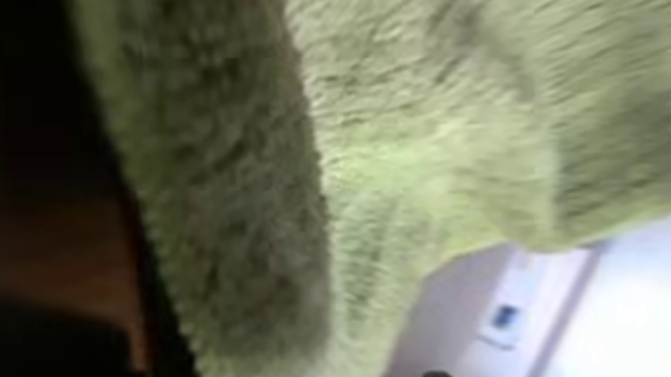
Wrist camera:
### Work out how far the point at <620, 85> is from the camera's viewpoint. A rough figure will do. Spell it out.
one hundred ninety-four millimetres

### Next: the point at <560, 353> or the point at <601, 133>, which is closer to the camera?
the point at <601, 133>

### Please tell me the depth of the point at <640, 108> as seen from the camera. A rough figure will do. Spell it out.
two hundred one millimetres

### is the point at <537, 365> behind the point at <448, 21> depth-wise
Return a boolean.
true

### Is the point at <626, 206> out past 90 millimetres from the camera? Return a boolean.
true

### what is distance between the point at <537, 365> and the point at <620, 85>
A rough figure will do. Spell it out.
three thousand five hundred five millimetres

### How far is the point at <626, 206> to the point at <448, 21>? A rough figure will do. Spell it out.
ninety-three millimetres

